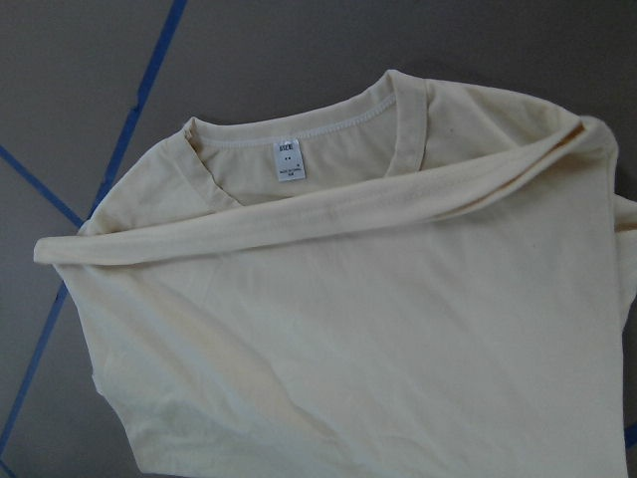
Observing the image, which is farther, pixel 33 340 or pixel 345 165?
pixel 33 340

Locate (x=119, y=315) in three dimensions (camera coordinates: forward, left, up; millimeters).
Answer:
(403, 175, -68)

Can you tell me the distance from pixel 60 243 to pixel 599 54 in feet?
1.40

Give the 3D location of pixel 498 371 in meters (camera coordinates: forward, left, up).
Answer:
(0.289, -0.112, -0.085)

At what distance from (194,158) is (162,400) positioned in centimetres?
22.9

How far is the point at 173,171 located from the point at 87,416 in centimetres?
30.6

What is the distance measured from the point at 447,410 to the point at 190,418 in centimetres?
22.8

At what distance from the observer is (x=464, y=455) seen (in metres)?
0.31

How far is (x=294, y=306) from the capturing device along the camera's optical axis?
13.36 inches

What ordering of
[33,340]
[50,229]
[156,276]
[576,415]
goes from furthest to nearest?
[33,340]
[50,229]
[156,276]
[576,415]

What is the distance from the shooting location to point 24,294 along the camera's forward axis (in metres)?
0.47

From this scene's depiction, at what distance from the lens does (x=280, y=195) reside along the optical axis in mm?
321

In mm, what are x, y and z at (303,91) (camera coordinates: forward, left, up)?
(299, 11, 95)

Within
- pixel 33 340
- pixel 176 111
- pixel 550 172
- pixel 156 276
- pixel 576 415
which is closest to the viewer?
pixel 550 172

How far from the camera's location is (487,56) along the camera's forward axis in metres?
0.25

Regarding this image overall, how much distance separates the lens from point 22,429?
537 millimetres

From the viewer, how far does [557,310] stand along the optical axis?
10.50 inches

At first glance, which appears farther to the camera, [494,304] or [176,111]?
[176,111]

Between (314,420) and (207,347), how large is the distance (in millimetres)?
106

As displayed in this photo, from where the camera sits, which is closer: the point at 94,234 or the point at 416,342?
the point at 416,342

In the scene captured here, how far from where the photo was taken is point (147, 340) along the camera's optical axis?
40.3 centimetres

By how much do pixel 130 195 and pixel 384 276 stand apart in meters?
0.21

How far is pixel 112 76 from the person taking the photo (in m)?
0.35
